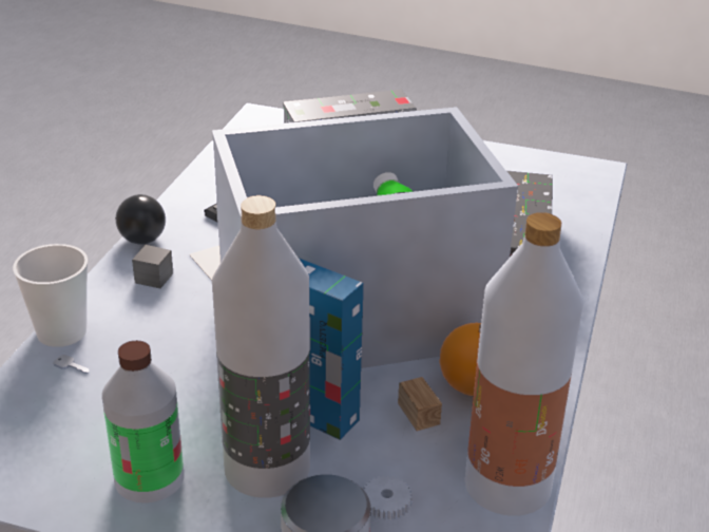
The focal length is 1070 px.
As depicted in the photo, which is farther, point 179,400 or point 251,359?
point 179,400

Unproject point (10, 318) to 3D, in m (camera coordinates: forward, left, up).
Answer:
(2.750, 0.884, -0.134)

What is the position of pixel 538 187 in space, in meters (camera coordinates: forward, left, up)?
(1.443, -0.249, 0.106)

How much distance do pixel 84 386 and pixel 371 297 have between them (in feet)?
1.102

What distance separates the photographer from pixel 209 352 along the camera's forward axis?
1.251 metres

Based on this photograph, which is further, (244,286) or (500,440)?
(500,440)

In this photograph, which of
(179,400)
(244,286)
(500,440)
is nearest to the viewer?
(244,286)

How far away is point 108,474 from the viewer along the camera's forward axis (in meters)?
1.083

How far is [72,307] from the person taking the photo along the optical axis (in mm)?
1225

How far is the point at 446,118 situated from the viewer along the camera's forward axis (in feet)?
4.257

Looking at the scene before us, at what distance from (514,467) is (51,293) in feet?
1.803

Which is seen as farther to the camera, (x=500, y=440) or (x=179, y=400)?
(x=179, y=400)

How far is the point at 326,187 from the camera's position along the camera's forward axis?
130.7cm

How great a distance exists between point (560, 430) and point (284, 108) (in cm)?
55.2

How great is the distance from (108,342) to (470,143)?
48.5cm

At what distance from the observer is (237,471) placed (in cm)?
105.1

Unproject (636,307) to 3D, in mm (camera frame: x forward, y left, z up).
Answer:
(2842, -753, -111)

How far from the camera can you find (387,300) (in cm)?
118.6

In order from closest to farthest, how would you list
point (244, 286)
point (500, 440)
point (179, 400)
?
point (244, 286) → point (500, 440) → point (179, 400)

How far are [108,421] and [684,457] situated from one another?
1.692 meters

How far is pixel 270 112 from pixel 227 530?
0.916m

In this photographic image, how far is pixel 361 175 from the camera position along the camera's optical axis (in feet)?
4.300

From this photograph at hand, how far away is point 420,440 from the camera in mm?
1133
